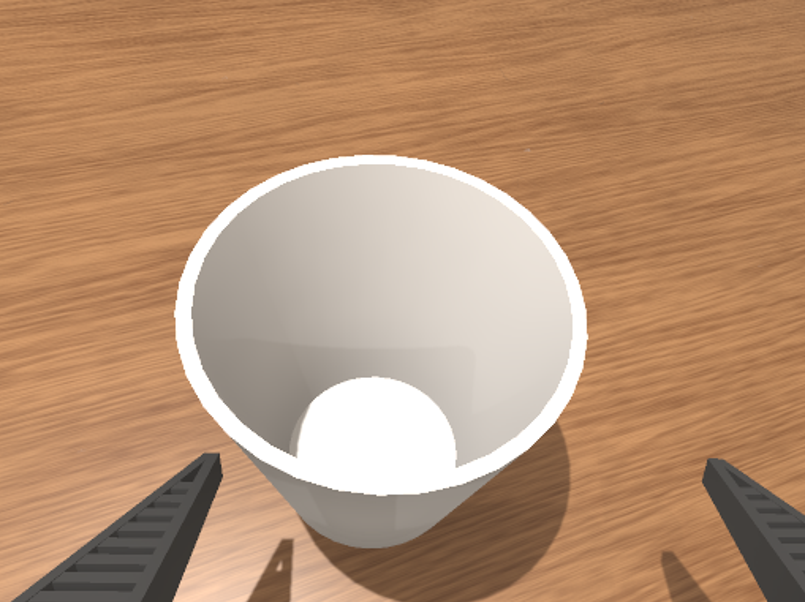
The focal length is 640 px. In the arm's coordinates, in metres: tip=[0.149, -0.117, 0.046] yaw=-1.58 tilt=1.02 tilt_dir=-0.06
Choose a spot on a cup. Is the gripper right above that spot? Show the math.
Cup: at (380, 338)
Spot straight below the gripper: (455, 487)
Gap right in the image ≈ -0.019 m
Gap up in the image ≈ 0.057 m
Image right, in the arm's axes = (cos(yaw), sin(yaw)) = (cos(-1.58), sin(-1.58)) = (-0.009, -1.000)
Image up, in the arm's axes = (-sin(yaw), cos(yaw)) = (1.000, -0.009)
Move = gap right · image right + gap up · image up = -0.019 · (-0.009, -1.000) + 0.057 · (1.000, -0.009) = (0.057, 0.018) m
New position = tip + move = (0.149, -0.117) + (0.057, 0.018) = (0.206, -0.099) m
Distance to move = √(0.057² + 0.018²) = 0.060 m
Lined up (within 0.02 m)? 0.060 ≥ 0.02, so no
